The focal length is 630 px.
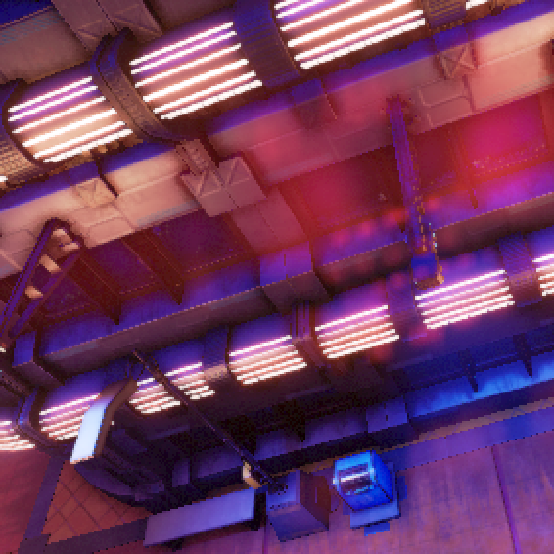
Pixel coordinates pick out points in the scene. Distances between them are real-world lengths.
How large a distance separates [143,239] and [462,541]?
773cm

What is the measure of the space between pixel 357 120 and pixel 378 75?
680 mm

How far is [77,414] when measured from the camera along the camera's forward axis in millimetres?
11320

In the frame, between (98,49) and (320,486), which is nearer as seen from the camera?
(98,49)

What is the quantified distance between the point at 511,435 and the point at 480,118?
6726 millimetres

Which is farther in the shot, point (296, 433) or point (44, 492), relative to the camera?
point (44, 492)

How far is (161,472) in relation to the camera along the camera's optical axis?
14222mm

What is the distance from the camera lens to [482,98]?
25.0 feet

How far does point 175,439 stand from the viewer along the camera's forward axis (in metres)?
14.3

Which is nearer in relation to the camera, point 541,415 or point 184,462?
point 541,415

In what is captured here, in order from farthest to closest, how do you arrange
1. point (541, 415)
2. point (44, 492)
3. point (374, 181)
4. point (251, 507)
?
point (44, 492) → point (251, 507) → point (541, 415) → point (374, 181)

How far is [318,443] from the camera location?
1342 cm

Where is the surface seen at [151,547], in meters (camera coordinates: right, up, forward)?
(-2.52, -5.86, 14.60)

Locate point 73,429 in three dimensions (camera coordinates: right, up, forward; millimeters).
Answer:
(-3242, -2561, 11553)

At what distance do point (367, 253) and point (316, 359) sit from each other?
1876 millimetres

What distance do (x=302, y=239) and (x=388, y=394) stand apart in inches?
180

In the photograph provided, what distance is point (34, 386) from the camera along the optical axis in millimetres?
11856

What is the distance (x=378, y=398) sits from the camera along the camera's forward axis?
12937 millimetres

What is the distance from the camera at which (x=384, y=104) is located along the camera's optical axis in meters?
7.79

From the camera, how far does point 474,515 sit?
448 inches

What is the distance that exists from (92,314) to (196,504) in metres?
4.95

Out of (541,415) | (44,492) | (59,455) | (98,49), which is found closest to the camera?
(98,49)

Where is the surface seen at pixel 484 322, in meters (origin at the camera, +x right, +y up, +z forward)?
(3.70, -0.80, 10.57)
